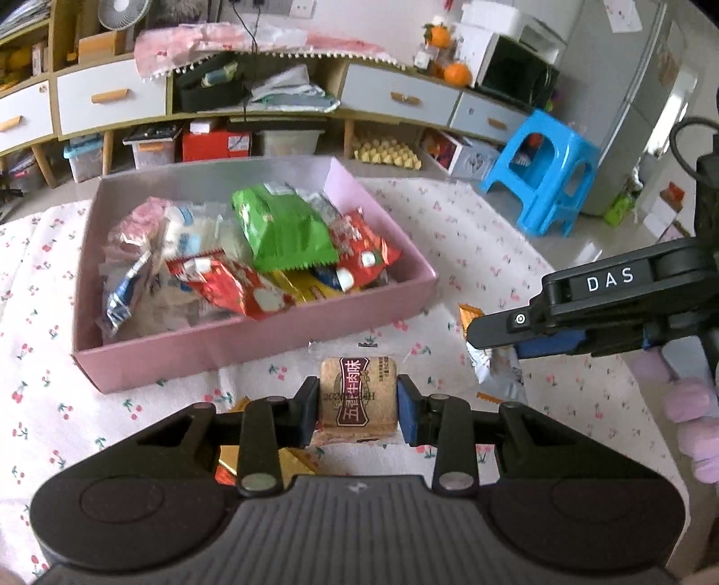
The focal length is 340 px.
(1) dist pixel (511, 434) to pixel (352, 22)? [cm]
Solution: 137.5 cm.
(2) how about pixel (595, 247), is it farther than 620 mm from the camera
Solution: Yes.
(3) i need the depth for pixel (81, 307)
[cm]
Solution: 14.7 cm.
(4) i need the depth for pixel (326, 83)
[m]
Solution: 0.944 m.
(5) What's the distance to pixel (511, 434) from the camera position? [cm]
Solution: 7.7 cm.
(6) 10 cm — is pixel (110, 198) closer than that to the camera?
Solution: No.
